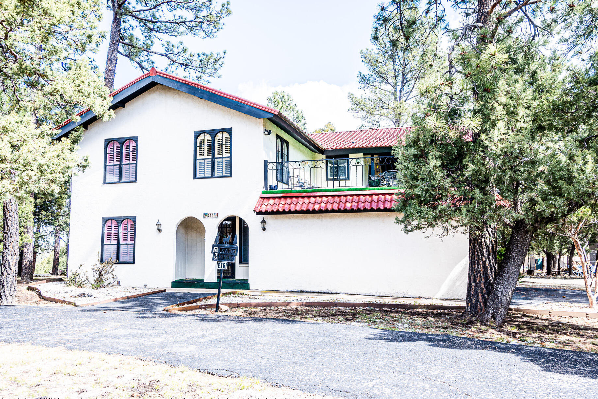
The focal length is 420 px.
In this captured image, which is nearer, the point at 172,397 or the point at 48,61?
the point at 172,397

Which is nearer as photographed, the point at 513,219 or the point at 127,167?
the point at 513,219

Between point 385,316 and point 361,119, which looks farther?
point 361,119

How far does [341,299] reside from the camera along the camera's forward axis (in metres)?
12.5

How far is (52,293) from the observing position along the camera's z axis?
503 inches

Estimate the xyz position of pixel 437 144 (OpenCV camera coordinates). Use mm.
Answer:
(2832, -1123, 8556)

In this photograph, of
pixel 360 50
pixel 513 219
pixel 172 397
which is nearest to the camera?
pixel 172 397

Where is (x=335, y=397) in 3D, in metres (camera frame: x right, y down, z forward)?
(0.39, 2.13, 4.50)

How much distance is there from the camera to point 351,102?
35.0 m

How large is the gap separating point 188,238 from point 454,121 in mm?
12083

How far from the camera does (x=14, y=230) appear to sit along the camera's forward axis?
39.3 ft

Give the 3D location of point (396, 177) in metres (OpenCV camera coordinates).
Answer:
(2.15, -0.50, 9.23)

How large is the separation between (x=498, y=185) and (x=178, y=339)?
6384 millimetres

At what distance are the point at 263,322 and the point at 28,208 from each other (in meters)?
9.84

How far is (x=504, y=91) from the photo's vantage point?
772 centimetres

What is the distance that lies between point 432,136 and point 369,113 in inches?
1035

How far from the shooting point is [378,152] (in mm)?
18749

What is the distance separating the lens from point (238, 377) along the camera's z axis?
16.8ft

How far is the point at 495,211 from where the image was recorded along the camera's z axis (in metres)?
7.89

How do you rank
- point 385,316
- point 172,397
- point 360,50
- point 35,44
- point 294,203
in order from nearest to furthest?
1. point 172,397
2. point 35,44
3. point 385,316
4. point 294,203
5. point 360,50

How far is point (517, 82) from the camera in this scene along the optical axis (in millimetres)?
7882

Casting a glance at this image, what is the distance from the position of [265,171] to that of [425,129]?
728cm

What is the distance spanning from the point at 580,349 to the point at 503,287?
1906 mm
